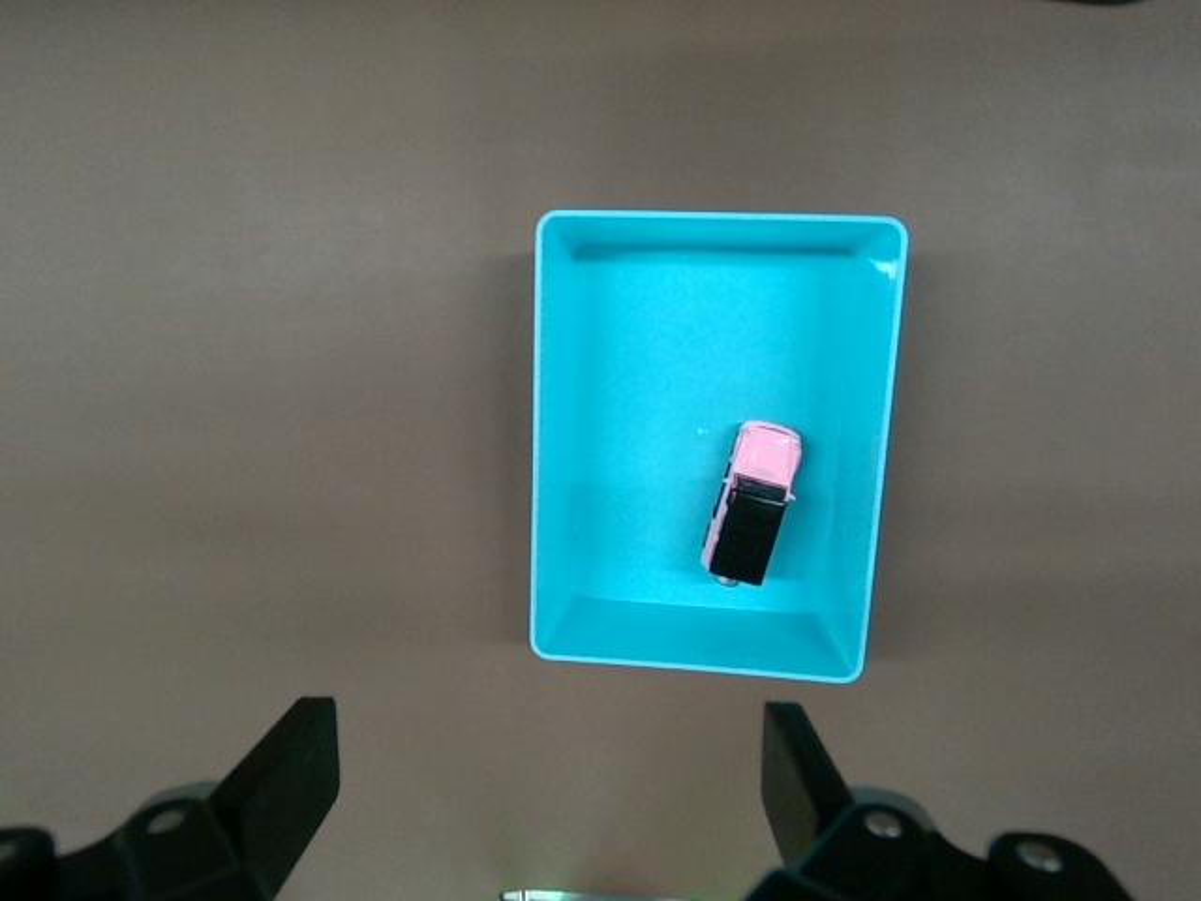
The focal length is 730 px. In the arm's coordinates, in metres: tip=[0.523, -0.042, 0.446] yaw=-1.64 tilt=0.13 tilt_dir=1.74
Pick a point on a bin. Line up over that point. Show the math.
Bin: at (548, 430)
Spot straight below the gripper: (656, 445)
Gap right in the image ≈ -0.077 m
Gap up in the image ≈ 0.021 m
Image right, in the arm's axes = (cos(yaw), sin(yaw)) = (cos(-1.64), sin(-1.64)) = (-0.069, -0.998)
Image up, in the arm's axes = (-sin(yaw), cos(yaw)) = (0.998, -0.069)
Move = gap right × image right + gap up × image up = -0.077 × (-0.069, -0.998) + 0.021 × (0.998, -0.069) = (0.026, 0.075) m
New position = tip + move = (0.523, -0.042) + (0.026, 0.075) = (0.549, 0.033) m
Distance to move = √(0.026² + 0.075²) = 0.079 m
Lined up already (within 0.02 m)? 0.079 ≥ 0.02, so no
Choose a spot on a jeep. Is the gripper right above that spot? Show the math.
Jeep: at (755, 502)
Spot straight below the gripper: (656, 445)
Gap right in the image ≈ 0.077 m
Gap up in the image ≈ -0.036 m
Image right, in the arm's axes = (cos(yaw), sin(yaw)) = (cos(-1.64), sin(-1.64)) = (-0.069, -0.998)
Image up, in the arm's axes = (-sin(yaw), cos(yaw)) = (0.998, -0.069)
Move = gap right × image right + gap up × image up = 0.077 × (-0.069, -0.998) + (-0.036) × (0.998, -0.069) = (-0.041, -0.074) m
New position = tip + move = (0.523, -0.042) + (-0.041, -0.074) = (0.482, -0.116) m
Distance to move = √((-0.041)² + (-0.074)²) = 0.085 m
Lined up (within 0.02 m)? 0.085 ≥ 0.02, so no
